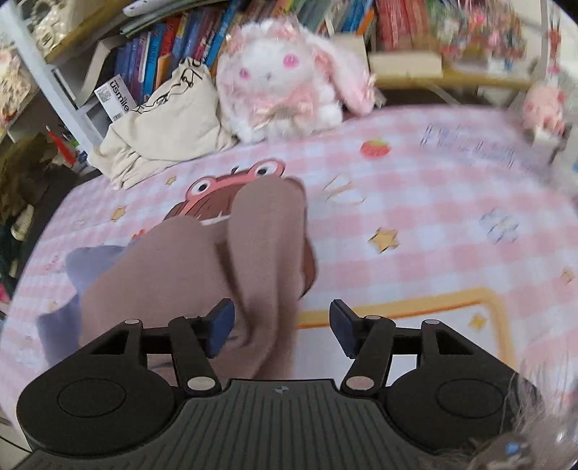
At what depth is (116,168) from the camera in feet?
1.485

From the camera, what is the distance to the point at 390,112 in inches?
13.99

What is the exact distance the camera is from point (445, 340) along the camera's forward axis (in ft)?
0.244

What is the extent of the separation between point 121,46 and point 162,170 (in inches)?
12.14

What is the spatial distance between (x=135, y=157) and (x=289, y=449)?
1.725 feet

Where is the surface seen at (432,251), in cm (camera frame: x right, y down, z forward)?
(13.7, 0.9, 21.5)

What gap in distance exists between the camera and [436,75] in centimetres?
32.4

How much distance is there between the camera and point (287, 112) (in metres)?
0.336

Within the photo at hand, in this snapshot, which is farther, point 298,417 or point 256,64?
point 256,64

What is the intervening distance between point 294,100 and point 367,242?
0.211 metres

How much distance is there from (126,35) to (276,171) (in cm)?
39.6

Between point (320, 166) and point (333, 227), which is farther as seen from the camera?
point (320, 166)

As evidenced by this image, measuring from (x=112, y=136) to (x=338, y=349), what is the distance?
0.537 metres

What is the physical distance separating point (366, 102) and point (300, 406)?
378 mm

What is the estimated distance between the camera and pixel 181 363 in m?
0.065

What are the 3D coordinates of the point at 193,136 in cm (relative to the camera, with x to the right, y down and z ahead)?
(-14.2, -17.3, 40.7)

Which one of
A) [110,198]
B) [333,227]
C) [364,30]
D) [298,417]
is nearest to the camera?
[298,417]

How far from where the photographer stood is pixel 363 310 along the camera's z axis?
20.4cm

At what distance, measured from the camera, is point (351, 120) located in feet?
1.188

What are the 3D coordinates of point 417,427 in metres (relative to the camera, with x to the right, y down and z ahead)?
(0.027, 0.036, 0.039)

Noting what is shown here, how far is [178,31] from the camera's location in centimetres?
35.8

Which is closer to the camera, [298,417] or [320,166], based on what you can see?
[298,417]

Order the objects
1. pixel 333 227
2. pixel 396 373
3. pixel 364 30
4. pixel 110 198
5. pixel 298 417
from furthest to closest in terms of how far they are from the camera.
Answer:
pixel 110 198 > pixel 364 30 > pixel 333 227 > pixel 396 373 > pixel 298 417
